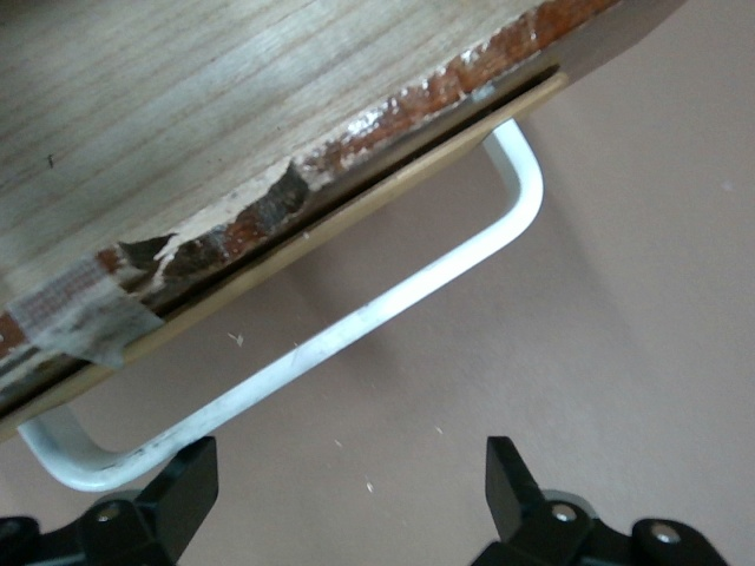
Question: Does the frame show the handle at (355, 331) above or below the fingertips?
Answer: Above

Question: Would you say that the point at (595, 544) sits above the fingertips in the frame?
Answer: No

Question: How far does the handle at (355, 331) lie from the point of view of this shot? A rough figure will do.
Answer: About 14 centimetres

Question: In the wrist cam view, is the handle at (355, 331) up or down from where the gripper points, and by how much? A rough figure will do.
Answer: 5 centimetres up

